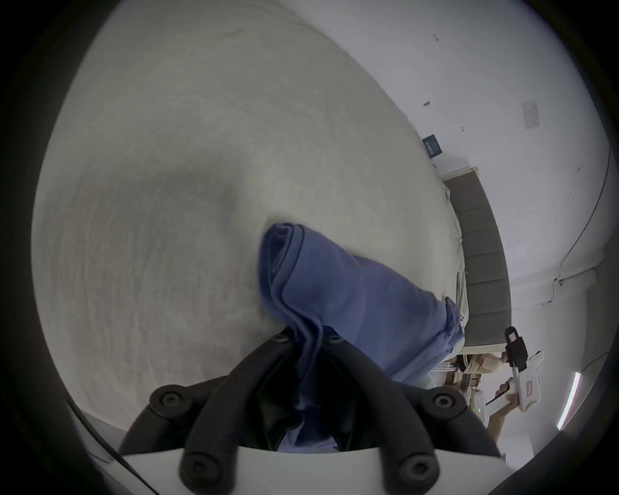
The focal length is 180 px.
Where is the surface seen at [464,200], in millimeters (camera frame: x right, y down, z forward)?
(1000, -306, 886)

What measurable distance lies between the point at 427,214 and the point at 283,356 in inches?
18.18

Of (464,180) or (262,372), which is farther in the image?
(464,180)

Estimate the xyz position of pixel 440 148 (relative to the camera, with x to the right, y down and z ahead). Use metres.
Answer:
(0.893, -0.684, 0.917)

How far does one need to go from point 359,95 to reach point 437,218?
430 mm

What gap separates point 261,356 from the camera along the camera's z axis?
0.241 feet

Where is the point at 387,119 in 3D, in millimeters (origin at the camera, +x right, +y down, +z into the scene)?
(203, -337, 375)

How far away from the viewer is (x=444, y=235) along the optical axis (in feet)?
1.781

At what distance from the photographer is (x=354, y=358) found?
72mm

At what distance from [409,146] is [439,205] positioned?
27.9 centimetres

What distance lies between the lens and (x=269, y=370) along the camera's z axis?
0.067 m

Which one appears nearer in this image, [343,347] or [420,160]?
[343,347]

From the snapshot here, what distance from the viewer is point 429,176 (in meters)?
0.594

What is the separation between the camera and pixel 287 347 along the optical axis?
0.081 m

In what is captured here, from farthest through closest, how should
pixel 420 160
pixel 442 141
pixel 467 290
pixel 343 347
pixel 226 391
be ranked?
pixel 442 141, pixel 467 290, pixel 420 160, pixel 343 347, pixel 226 391

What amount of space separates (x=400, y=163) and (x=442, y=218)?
15.41 inches

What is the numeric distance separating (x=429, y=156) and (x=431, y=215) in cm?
94.5

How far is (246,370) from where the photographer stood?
0.063 m

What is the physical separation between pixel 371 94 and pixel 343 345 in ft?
1.847

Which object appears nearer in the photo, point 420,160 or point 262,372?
point 262,372

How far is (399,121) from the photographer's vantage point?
516 millimetres

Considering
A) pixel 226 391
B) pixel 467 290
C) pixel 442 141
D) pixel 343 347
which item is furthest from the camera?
pixel 442 141

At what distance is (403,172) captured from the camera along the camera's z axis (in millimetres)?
327
